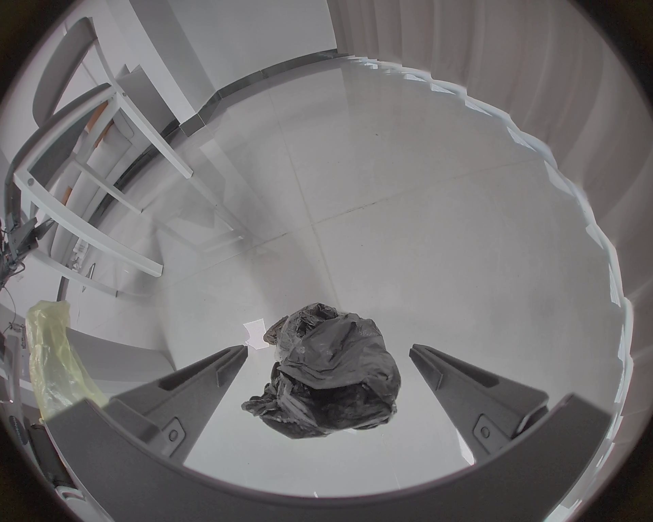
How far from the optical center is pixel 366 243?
0.256 meters

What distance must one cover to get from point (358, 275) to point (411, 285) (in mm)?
72

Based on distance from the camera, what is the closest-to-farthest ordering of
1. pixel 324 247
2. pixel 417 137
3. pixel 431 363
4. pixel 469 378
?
1. pixel 469 378
2. pixel 431 363
3. pixel 324 247
4. pixel 417 137

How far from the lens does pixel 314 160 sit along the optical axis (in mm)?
360

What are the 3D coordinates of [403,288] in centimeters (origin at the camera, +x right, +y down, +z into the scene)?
(10.1, 3.5, 22.0)

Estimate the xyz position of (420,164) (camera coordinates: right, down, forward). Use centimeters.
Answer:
(18.8, -19.4, 29.9)

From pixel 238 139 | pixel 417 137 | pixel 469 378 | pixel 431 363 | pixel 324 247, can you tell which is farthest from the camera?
pixel 238 139

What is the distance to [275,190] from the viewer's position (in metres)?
0.346

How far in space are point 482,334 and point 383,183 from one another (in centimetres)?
28.6

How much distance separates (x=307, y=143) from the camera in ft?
1.307

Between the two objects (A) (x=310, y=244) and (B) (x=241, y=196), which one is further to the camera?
(B) (x=241, y=196)

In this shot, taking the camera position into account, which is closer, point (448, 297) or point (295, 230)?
point (448, 297)

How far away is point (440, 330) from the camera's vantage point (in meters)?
0.189

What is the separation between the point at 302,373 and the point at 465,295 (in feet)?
0.759

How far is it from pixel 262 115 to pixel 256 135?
0.201 m

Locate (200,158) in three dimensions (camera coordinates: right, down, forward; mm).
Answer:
(-503, -412, 546)

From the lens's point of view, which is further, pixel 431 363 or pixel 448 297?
pixel 448 297

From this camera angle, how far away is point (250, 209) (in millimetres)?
340

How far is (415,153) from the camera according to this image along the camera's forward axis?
314 mm

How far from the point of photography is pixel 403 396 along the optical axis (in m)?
0.169

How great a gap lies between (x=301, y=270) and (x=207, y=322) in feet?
0.624

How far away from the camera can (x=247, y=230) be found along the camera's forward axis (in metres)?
0.318

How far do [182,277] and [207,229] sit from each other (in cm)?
12.0
